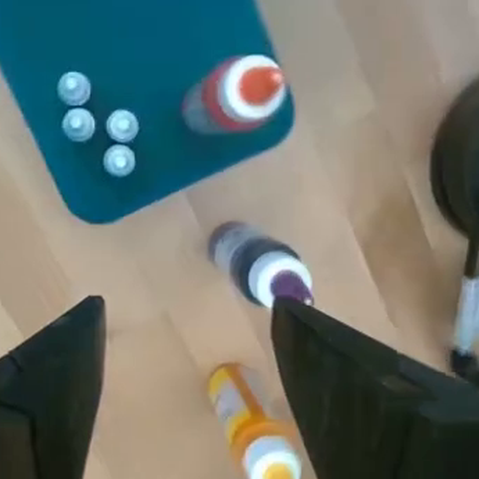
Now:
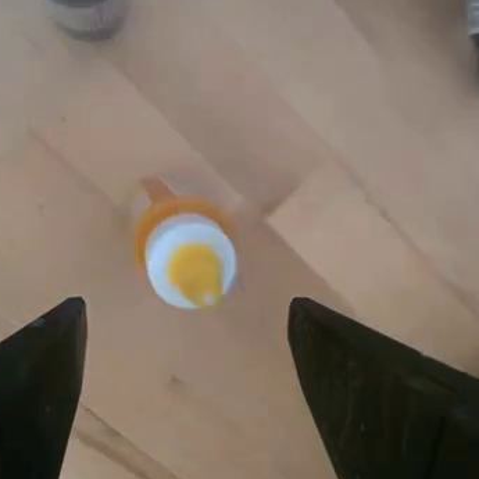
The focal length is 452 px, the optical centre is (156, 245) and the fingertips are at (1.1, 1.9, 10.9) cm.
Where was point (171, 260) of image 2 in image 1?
[265, 475]
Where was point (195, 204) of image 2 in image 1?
[276, 426]
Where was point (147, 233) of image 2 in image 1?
[246, 446]
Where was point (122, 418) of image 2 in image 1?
out of view
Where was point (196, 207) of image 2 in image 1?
[277, 429]
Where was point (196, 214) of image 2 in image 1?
[278, 435]
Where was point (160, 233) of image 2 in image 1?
[259, 451]
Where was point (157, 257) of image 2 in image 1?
[256, 472]
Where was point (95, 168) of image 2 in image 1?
[196, 347]
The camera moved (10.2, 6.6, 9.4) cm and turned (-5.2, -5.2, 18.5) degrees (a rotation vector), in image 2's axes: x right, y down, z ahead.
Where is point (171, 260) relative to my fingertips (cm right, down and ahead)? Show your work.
Match in image 1: (265, 475)
Lens distortion: small
Without the rotation = (265, 475) rotated by (5.2, 5.2, -18.5) degrees = (365, 381)
Parallax in x = 365 - 171 = 194 px
Pixels from centre = 365 - 156 = 209 px
Depth = (focal length × move right - pixels from centre × move ahead) / parallax = (452 × 10.2 - 209 × 9.4) / 194 = (4610.4 - 1964.6) / 194 = 2645.8 / 194 = 13.6 cm
Right of the camera = (x - centre x) × depth / focal length = (171 - 156) × 13.6 / 452 = 0.5 cm
Down from the camera = (y - centre y) × depth / focal length = (260 - 245) × 13.6 / 452 = 0.5 cm
Offset = (right, down, depth) - fingertips = (0.5, 0.5, 13.6) - (1.1, 1.9, 10.9) = (-0.6, -1.4, 2.7) cm
Between the fingers? no
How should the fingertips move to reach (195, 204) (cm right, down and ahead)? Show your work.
Match in image 1: (276, 426)
Lens distortion: small
Without the rotation = (276, 426) rotated by (5.2, 5.2, -18.5) degrees = (362, 332)
Parallax in x = 362 - 195 = 167 px
Pixels from centre = 362 - 156 = 206 px
Depth = (focal length × move right - pixels from centre × move ahead) / parallax = (452 × 10.2 - 206 × 9.4) / 167 = (4610.4 - 1936.4) / 167 = 2674 / 167 = 16.0 cm
Right of the camera = (x - centre x) × depth / focal length = (195 - 156) × 16.0 / 452 = 1.4 cm
Down from the camera = (y - centre y) × depth / focal length = (204 - 245) × 16.0 / 452 = -1.5 cm
Offset = (right, down, depth) - fingertips = (1.4, -1.5, 16.0) - (1.1, 1.9, 10.9) = (0.3, -3.4, 5.1) cm
Between the fingers? no
